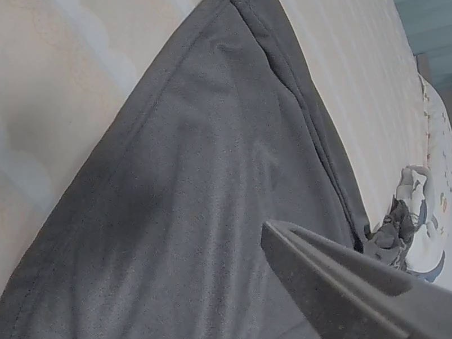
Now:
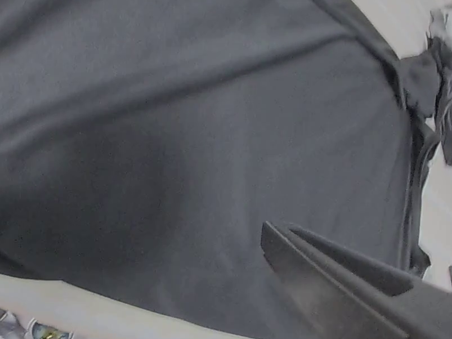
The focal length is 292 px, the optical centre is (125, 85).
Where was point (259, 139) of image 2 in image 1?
[231, 338]
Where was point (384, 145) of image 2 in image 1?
hidden
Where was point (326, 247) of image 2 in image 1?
on the gripper
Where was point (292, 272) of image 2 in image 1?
on the gripper
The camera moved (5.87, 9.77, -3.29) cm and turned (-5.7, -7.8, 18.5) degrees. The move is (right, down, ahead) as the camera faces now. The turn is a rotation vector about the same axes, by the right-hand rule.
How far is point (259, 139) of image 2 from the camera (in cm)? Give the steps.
Same point in image 1: (231, 338)
Lens distortion: too large to triangulate
Estimated depth ~ 20.6 cm
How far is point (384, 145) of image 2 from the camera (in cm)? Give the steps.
Same point in image 1: hidden, so can't triangulate
Estimated depth ~ 27.2 cm
